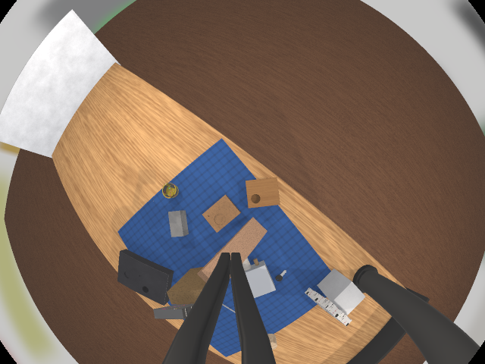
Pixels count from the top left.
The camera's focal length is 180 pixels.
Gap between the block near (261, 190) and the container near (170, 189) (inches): 7.2 in
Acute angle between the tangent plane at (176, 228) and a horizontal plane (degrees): 0 degrees
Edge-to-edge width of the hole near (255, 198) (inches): 0.9 in
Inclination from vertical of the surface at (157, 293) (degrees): 90 degrees
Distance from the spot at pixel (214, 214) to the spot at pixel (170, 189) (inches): 5.8 in
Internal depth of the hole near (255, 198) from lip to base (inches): 0.7 in
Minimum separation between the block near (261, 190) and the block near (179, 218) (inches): 6.7 in
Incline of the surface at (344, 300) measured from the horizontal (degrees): 0 degrees
